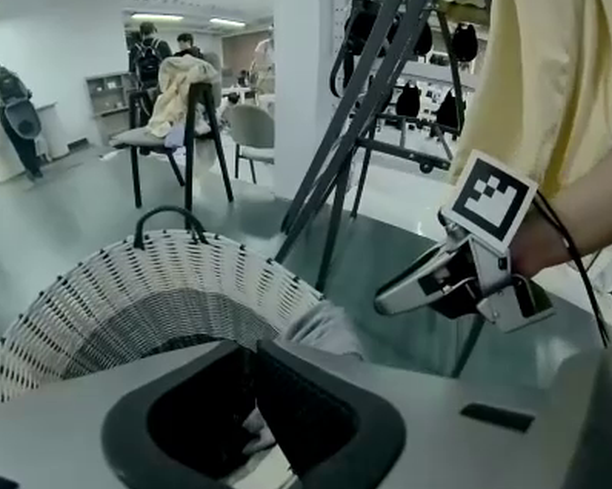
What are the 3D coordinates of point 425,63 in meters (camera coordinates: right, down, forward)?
(0.515, -0.691, 0.769)

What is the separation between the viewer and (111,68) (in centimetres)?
221.7

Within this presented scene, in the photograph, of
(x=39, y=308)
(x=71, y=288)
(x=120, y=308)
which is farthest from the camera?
(x=120, y=308)

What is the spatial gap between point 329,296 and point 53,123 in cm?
382.2

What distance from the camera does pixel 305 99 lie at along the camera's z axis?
94.3 cm

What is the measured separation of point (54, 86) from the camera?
1585 mm

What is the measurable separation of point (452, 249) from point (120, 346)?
23.11 inches

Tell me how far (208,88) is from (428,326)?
1.230m

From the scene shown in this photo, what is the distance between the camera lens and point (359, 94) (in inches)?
12.34

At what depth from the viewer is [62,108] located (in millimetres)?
1822

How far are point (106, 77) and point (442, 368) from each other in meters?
4.778

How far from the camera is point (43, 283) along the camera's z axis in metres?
0.598

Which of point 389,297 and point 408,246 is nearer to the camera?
point 389,297

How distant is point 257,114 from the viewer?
1.203 metres

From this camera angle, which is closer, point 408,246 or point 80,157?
point 408,246

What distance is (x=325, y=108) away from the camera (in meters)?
0.985

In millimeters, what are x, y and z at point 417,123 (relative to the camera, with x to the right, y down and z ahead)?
(342, -342, 634)

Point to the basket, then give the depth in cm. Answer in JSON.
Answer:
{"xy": [140, 292], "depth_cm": 37.9}
